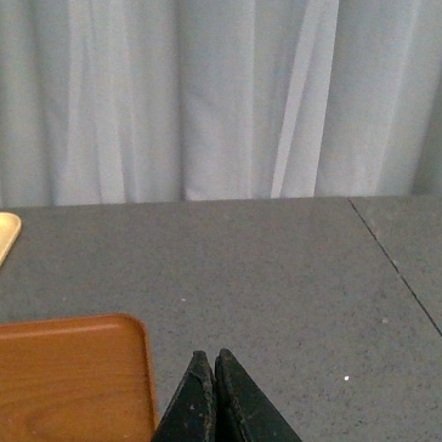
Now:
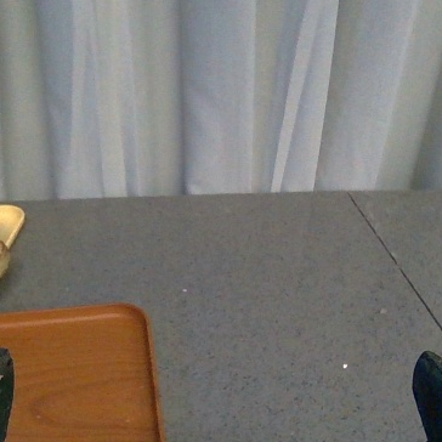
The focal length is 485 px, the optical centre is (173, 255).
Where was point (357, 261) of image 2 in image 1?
[358, 269]
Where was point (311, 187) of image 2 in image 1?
[311, 193]
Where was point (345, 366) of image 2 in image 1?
[346, 378]
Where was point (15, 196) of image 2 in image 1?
[12, 202]
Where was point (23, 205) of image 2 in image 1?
[20, 212]
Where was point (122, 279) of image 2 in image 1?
[119, 289]
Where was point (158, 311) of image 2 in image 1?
[156, 321]
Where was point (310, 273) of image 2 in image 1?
[310, 282]
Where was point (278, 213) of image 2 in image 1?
[278, 219]
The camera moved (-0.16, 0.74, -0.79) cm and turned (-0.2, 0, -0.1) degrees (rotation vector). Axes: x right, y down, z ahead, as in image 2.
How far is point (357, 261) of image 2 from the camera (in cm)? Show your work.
In image 1: (358, 269)
Lens distortion: small
With the camera's turn undone = (358, 269) rotated by (0.2, 0, 0.1) degrees = (358, 268)
Shift in y = 268 - 261 = 7 px, too small to triangulate
Estimated depth ≈ 55.3 cm
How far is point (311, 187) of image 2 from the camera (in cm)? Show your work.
In image 1: (311, 193)
Lens distortion: small
With the camera's turn undone = (311, 193) rotated by (0.2, 0, 0.1) degrees = (311, 192)
Shift in y = 192 - 187 = 5 px, too small to triangulate
Estimated depth ≈ 69.0 cm
